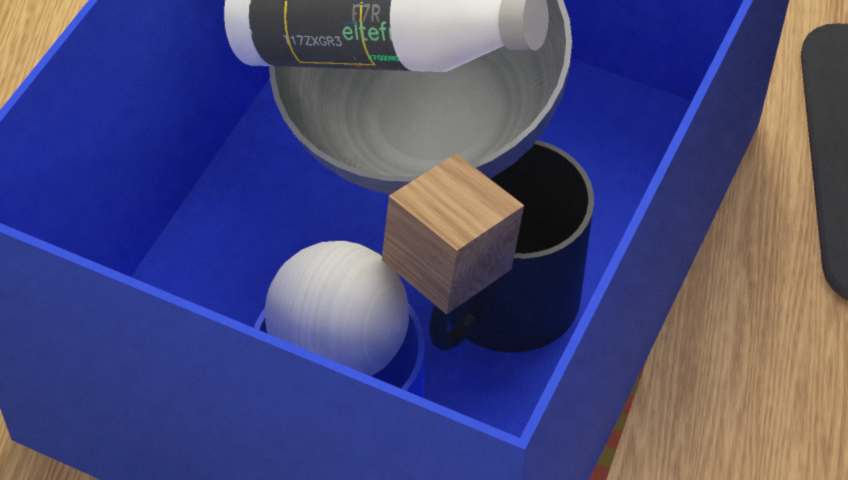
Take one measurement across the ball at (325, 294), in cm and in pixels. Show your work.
Real span: about 7.0 cm
Endpoints: (277, 274), (407, 328)
Span in pixels = sqrt((407 - 277)^2 + (328 - 274)^2) = 141 px
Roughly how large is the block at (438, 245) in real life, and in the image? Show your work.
Real span: about 6.4 cm
Endpoints: (408, 282), (492, 182)
Span in pixels = sqrt((492 - 408)^2 + (282 - 182)^2) = 131 px
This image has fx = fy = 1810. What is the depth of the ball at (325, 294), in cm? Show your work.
Distance from the camera = focal length * real span / span in pixels = 1810 * 7.0 / 141 = 89.9 cm
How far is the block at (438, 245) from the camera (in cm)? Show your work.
Distance from the camera = focal length * real span / span in pixels = 1810 * 6.4 / 131 = 88.4 cm
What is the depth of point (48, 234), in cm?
95.2
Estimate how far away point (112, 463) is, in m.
0.971
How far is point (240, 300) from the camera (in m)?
1.064
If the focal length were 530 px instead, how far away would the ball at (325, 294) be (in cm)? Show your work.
Distance from the camera = focal length * real span / span in pixels = 530 * 7.0 / 141 = 26.3 cm
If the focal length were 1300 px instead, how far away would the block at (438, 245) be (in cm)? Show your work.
Distance from the camera = focal length * real span / span in pixels = 1300 * 6.4 / 131 = 63.5 cm
